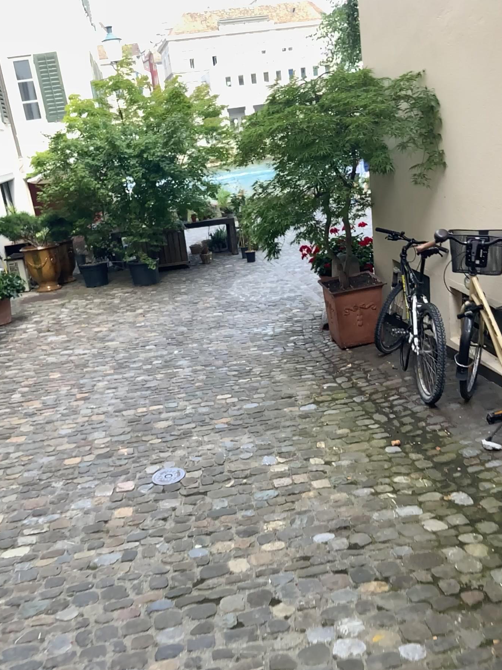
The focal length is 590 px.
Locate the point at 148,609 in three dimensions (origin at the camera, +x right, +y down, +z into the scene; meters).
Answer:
(-0.40, 1.07, 2.35)

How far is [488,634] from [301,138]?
3442 mm

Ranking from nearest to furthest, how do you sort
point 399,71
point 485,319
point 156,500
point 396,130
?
point 156,500
point 485,319
point 396,130
point 399,71

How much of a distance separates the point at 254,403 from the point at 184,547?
69.6 inches

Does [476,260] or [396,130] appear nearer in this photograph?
[476,260]

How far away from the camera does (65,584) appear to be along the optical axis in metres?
2.57

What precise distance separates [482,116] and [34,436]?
11.8ft

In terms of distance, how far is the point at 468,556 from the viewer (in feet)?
8.08

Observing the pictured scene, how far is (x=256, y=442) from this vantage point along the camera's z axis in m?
3.74

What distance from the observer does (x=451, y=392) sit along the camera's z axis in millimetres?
4046

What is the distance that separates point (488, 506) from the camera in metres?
2.79

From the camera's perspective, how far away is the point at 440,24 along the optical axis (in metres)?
3.86

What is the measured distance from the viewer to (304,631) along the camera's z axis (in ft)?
7.08

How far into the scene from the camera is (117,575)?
258cm

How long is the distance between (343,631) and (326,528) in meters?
0.64

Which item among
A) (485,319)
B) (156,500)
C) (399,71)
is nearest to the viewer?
(156,500)

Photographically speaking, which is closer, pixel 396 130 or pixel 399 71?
pixel 396 130

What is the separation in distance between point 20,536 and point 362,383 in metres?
2.60

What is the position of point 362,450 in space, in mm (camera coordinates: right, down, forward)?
(651, 671, 3476)

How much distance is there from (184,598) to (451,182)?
3.18 meters

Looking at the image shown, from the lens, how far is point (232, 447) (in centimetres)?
370

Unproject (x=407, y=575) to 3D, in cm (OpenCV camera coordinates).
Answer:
(62, 96, 239)
